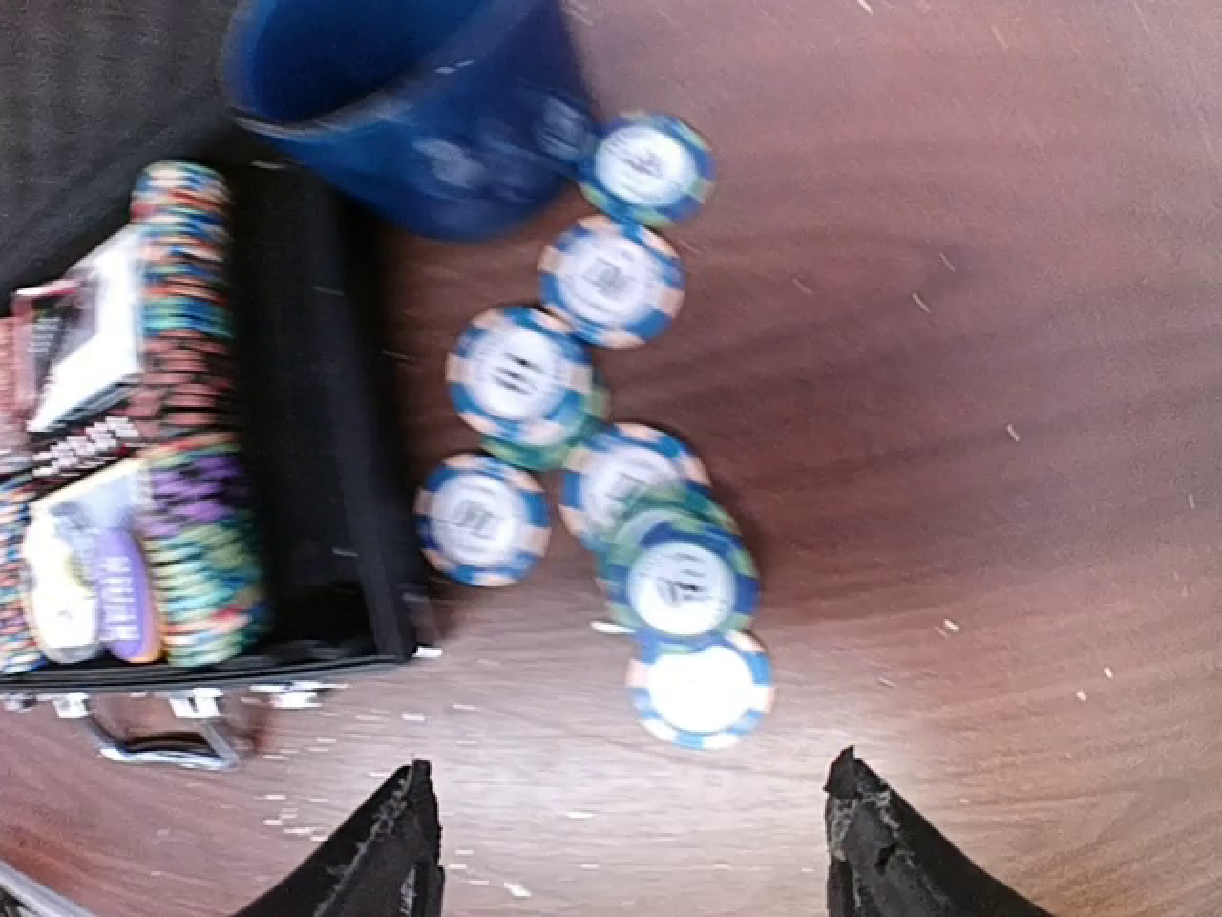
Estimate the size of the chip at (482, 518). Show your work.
Real size: about 3.9 cm
Edge pixels: (482, 455), (482, 585)
Apparent size = 585 - 455 = 130 px
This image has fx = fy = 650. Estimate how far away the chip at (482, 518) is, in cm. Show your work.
Distance from the camera = focal length * real size / apparent size = 650 * 3.9 / 130 = 19.5 cm
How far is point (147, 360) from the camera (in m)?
0.173
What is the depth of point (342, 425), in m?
0.170
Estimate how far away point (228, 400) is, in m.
0.188
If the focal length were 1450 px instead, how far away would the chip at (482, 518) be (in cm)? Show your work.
Distance from the camera = focal length * real size / apparent size = 1450 * 3.9 / 130 = 43.5 cm
